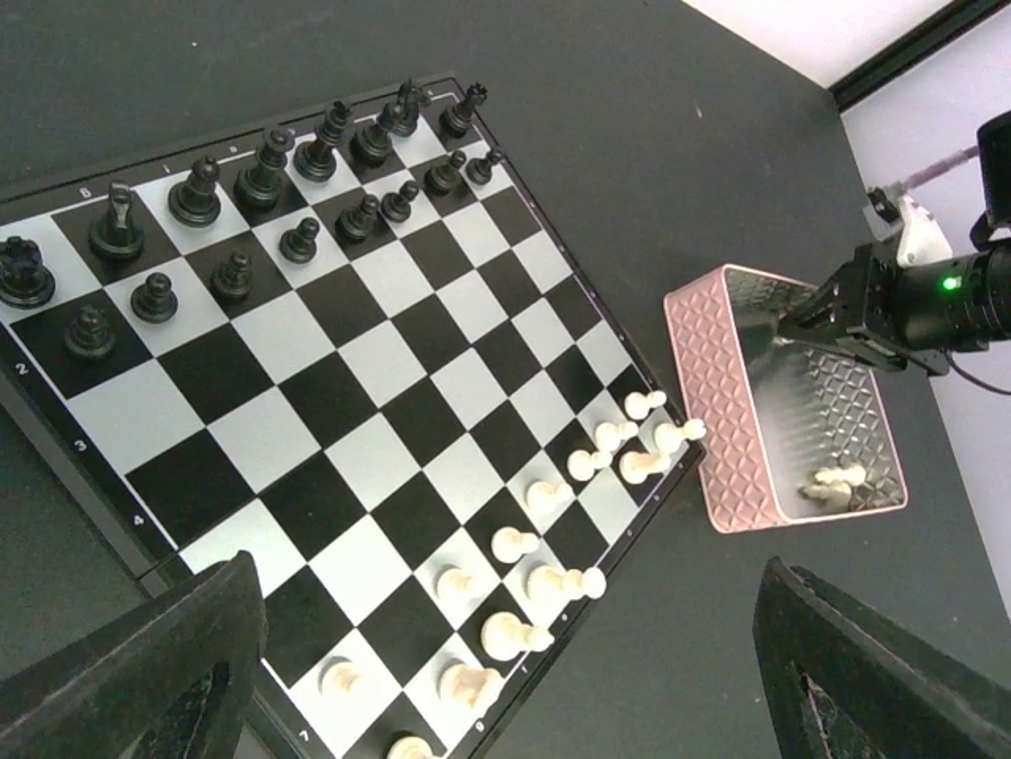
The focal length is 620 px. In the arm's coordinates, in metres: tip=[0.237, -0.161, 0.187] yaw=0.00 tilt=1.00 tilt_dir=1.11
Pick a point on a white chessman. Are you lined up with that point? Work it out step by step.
White chessman: pixel (507, 636)
Spot straight below the gripper: (253, 625)
Error right in the image ≈ 0.102 m
Error up in the image ≈ -0.001 m
Image right, in the arm's axes = (cos(yaw), sin(yaw)) = (cos(0.00), sin(0.00)) = (1.000, 0.000)
Image up, in the arm's axes = (-sin(yaw), cos(yaw)) = (0.000, 1.000)
Move = error right × image right + error up × image up = 0.102 × (1.000, 0.000) + (-0.001) × (0.000, 1.000) = (0.102, -0.001) m
New position = tip + move = (0.237, -0.161) + (0.102, -0.001) = (0.339, -0.162) m
Distance to move = √(0.102² + (-0.001)²) = 0.102 m
Lined up (within 0.02 m)? 0.102 ≥ 0.02, so no
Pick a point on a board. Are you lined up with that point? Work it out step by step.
Board: pixel (345, 426)
Spot straight below the gripper: (253, 625)
Error right in the image ≈ 0.025 m
Error up in the image ≈ 0.080 m
Image right, in the arm's axes = (cos(yaw), sin(yaw)) = (cos(0.00), sin(0.00)) = (1.000, 0.000)
Image up, in the arm's axes = (-sin(yaw), cos(yaw)) = (0.000, 1.000)
Move = error right × image right + error up × image up = 0.025 × (1.000, 0.000) + 0.080 × (0.000, 1.000) = (0.025, 0.080) m
New position = tip + move = (0.237, -0.161) + (0.025, 0.080) = (0.262, -0.081) m
Distance to move = √(0.025² + 0.080²) = 0.084 m
Lined up (within 0.02 m)? 0.084 ≥ 0.02, so no
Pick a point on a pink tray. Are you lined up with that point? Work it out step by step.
Pink tray: pixel (787, 410)
Spot straight below the gripper: (253, 625)
Error right in the image ≈ 0.376 m
Error up in the image ≈ 0.167 m
Image right, in the arm's axes = (cos(yaw), sin(yaw)) = (cos(0.00), sin(0.00)) = (1.000, 0.000)
Image up, in the arm's axes = (-sin(yaw), cos(yaw)) = (0.000, 1.000)
Move = error right × image right + error up × image up = 0.376 × (1.000, 0.000) + 0.167 × (0.000, 1.000) = (0.376, 0.167) m
New position = tip + move = (0.237, -0.161) + (0.376, 0.167) = (0.613, 0.006) m
Distance to move = √(0.376² + 0.167²) = 0.411 m
Lined up (within 0.02 m)? 0.411 ≥ 0.02, so no
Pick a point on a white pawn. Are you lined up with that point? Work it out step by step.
White pawn: pixel (511, 544)
Spot straight below the gripper: (253, 625)
Error right in the image ≈ 0.105 m
Error up in the image ≈ 0.037 m
Image right, in the arm's axes = (cos(yaw), sin(yaw)) = (cos(0.00), sin(0.00)) = (1.000, 0.000)
Image up, in the arm's axes = (-sin(yaw), cos(yaw)) = (0.000, 1.000)
Move = error right × image right + error up × image up = 0.105 × (1.000, 0.000) + 0.037 × (0.000, 1.000) = (0.105, 0.037) m
New position = tip + move = (0.237, -0.161) + (0.105, 0.037) = (0.342, -0.124) m
Distance to move = √(0.105² + 0.037²) = 0.111 m
Lined up (within 0.02 m)? 0.111 ≥ 0.02, so no
